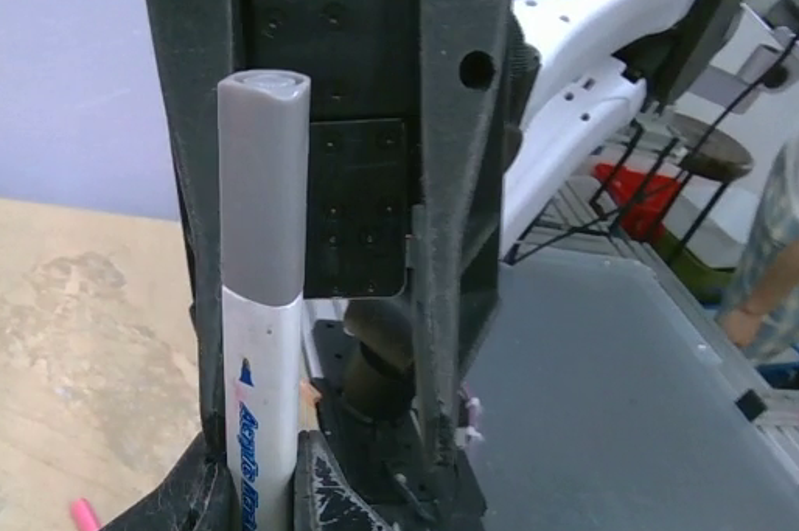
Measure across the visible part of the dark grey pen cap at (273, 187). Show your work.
Actual size: about 1.2 cm
Edges: (219, 187), (307, 187)
Size in the image = 307 - 219 = 88 px
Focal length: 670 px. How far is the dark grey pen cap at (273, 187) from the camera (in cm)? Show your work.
Distance from the camera = focal length * actual size / size in the image = 670 * 1.2 / 88 = 9.1 cm
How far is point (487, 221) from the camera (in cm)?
16.7
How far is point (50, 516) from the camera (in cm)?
43.9
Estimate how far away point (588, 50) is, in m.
0.351
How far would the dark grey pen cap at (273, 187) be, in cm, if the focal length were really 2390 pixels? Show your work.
Distance from the camera = focal length * actual size / size in the image = 2390 * 1.2 / 88 = 32.6 cm
